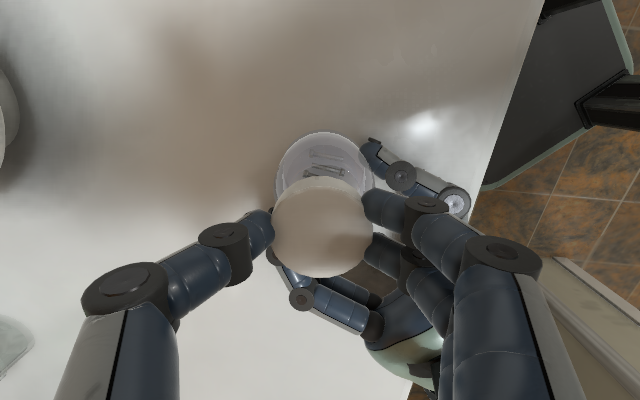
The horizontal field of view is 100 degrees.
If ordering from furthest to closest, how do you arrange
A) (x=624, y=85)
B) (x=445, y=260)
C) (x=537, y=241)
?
(x=537, y=241), (x=624, y=85), (x=445, y=260)

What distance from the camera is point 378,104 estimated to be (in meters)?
0.182

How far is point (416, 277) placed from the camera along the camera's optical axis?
102 mm

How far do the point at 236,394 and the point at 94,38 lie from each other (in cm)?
35.6

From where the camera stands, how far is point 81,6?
16.3cm

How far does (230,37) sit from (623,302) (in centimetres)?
156.5

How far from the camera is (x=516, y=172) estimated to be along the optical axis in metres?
0.873

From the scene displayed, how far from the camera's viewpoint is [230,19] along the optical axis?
16.5cm

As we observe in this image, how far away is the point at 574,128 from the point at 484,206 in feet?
1.513

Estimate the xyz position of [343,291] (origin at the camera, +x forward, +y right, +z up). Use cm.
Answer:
(19.7, 1.7, -6.7)

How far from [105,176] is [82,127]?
37 mm

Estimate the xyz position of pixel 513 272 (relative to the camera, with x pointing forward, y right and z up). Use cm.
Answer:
(6.4, 4.6, -1.7)

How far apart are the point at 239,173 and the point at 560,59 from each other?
3.193ft

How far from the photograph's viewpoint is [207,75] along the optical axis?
0.177 m

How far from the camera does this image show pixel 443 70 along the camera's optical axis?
0.173 meters

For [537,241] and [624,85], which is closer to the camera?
[624,85]

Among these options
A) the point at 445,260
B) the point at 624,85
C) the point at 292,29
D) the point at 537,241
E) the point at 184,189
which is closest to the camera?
the point at 445,260

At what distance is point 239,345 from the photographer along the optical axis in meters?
0.277

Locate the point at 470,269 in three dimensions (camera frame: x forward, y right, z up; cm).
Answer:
(6.9, 3.8, -1.8)

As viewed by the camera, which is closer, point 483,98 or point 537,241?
point 483,98

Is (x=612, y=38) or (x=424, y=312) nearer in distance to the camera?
(x=424, y=312)

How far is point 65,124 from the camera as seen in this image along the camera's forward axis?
0.192 meters

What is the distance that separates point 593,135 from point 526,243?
51.6cm
